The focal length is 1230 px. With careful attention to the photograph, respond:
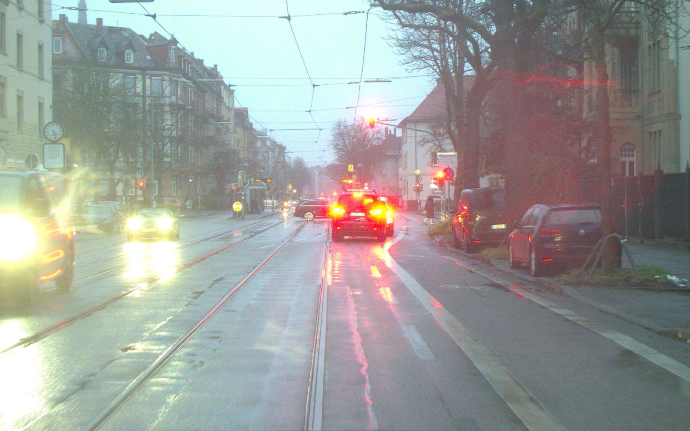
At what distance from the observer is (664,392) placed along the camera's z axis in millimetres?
9935

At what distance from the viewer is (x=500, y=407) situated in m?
9.11

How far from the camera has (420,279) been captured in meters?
22.5

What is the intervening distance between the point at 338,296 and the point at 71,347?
22.4 feet

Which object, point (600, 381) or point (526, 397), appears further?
point (600, 381)

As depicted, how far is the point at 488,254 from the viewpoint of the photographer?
34812mm

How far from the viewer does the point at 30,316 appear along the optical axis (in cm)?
1540

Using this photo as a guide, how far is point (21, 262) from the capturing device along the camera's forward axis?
56.1ft

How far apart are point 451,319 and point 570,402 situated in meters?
6.03

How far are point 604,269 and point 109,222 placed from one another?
40816 millimetres

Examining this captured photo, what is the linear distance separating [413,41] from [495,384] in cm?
4532

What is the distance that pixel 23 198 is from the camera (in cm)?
1898

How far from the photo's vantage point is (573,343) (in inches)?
515

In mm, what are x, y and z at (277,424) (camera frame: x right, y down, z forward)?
(-430, 1409, 8173)

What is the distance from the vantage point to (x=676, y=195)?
1298 inches

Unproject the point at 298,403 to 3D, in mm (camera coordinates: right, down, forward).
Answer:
(-325, 1412, 9088)

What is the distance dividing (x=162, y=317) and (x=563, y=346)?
5.22 meters

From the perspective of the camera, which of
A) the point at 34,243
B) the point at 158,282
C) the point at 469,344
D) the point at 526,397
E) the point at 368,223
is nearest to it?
the point at 526,397

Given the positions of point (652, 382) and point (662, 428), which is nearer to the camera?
point (662, 428)

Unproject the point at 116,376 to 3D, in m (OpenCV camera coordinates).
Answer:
(-1.90, 1.39, 10.38)

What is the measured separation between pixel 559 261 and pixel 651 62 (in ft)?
122

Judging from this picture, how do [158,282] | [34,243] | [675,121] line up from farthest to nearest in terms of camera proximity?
[675,121] → [158,282] → [34,243]

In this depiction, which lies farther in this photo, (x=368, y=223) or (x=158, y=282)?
(x=368, y=223)
